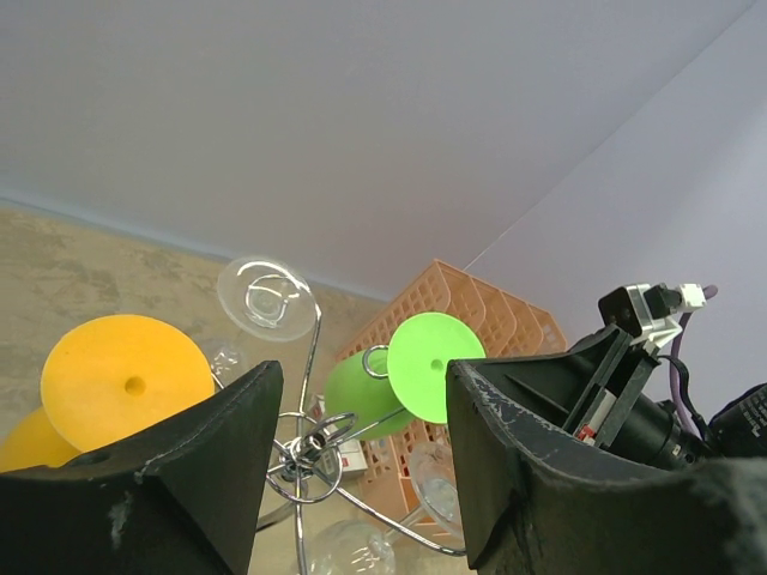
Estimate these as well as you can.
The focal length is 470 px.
Measured left/right from the fingertips, the rack at x=301, y=449 sits 1.6 inches left.
The axial distance from the jaws to the rack at x=301, y=449 is 1.1 inches.
